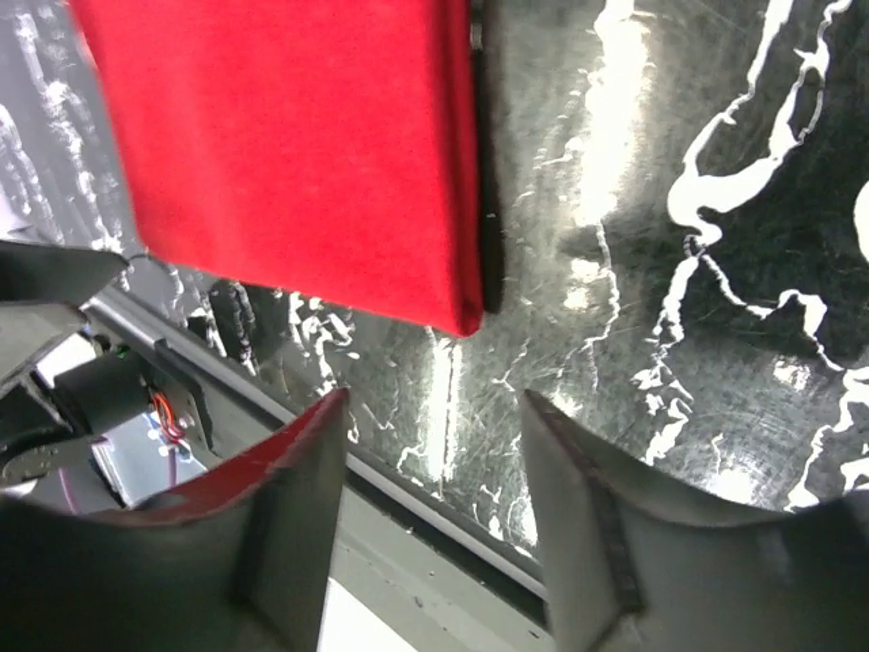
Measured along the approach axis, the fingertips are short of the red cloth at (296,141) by 10.4 centimetres.
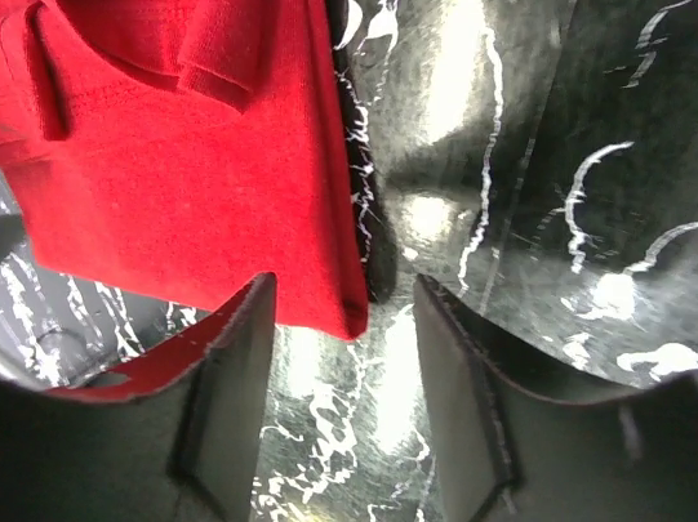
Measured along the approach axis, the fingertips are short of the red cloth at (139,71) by 6.1 centimetres.
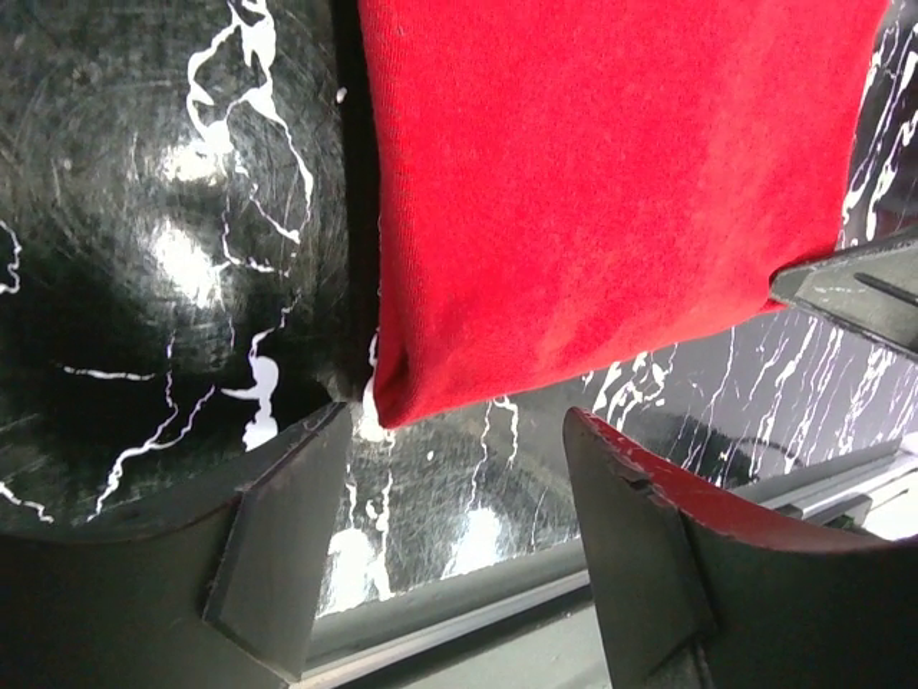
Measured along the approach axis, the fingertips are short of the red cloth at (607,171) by 6.3 centimetres.
